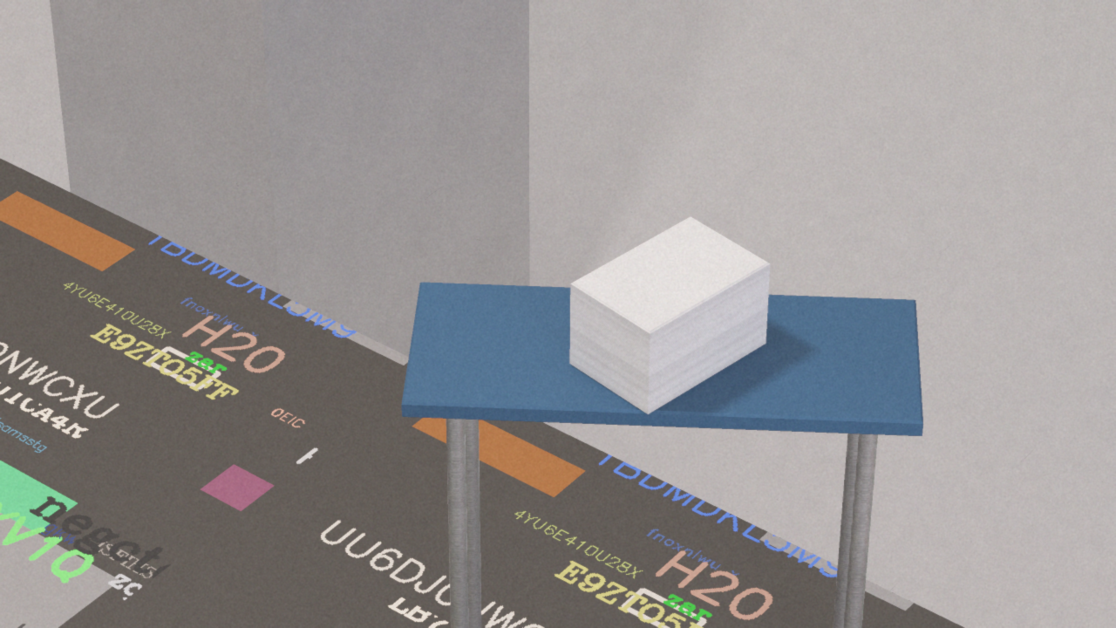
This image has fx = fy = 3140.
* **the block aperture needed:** 0.2 ft
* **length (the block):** 0.3 ft
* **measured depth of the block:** 3.9 ft
